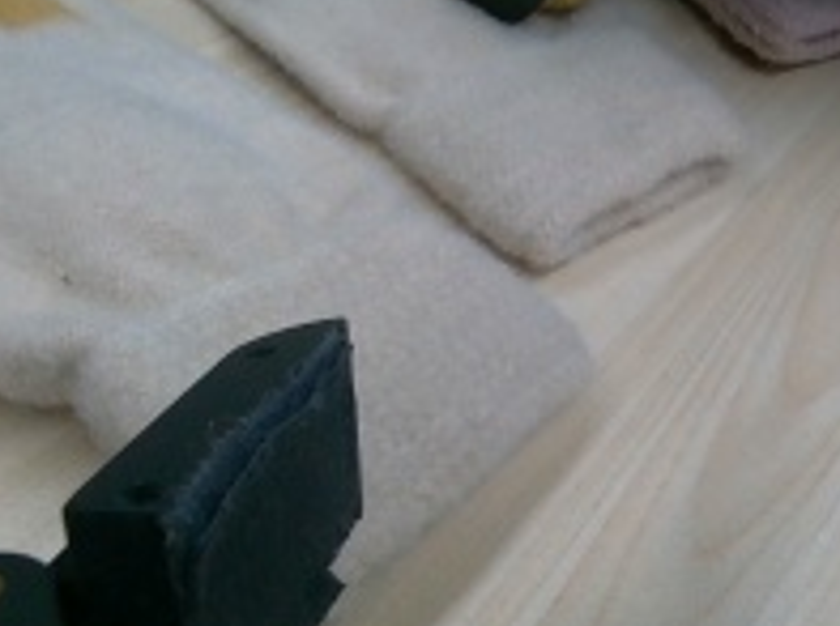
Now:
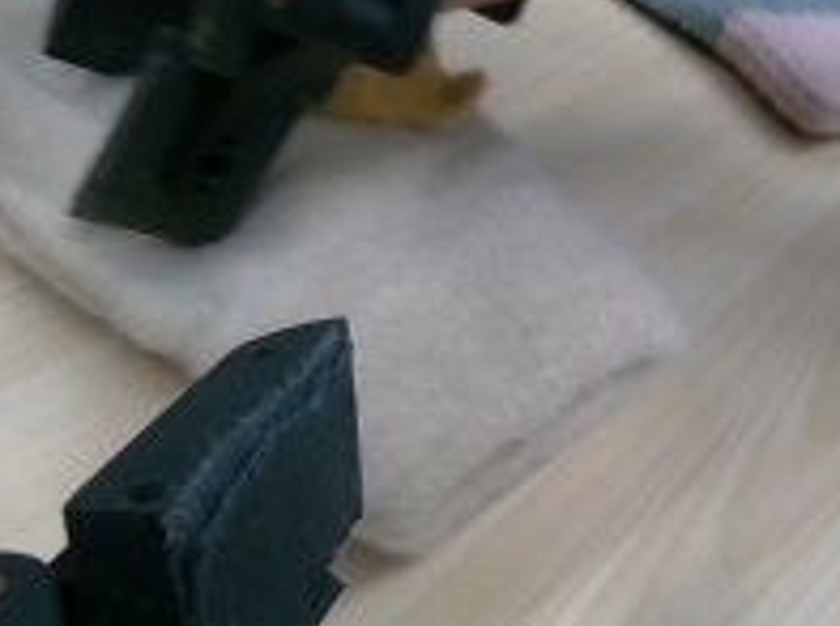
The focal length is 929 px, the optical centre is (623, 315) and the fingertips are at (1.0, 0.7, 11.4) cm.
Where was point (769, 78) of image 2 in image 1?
[724, 5]
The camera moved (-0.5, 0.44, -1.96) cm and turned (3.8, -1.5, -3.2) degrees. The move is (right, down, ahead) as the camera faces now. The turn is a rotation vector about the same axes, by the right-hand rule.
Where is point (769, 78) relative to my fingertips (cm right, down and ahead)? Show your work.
In image 1: (724, 5)
Lens distortion: small
Without the rotation = (724, 5) rotated by (-3.8, 1.5, 3.2) degrees = (762, 78)
Disparity in x = 762 - 769 = -7 px, too small to triangulate
Depth ≈ 28.8 cm
Right of the camera = (x - centre x) × depth / focal length = (769 - 623) × 28.8 / 929 = 4.5 cm
Down from the camera = (y - centre y) × depth / focal length = (78 - 315) × 28.8 / 929 = -7.3 cm
From the fingertips = (right, down, depth) - fingertips = (4.5, -7.3, 28.8) - (1.0, 0.7, 11.4) = (3.5, -8.0, 17.4) cm
Is that point where the fingertips would close? no
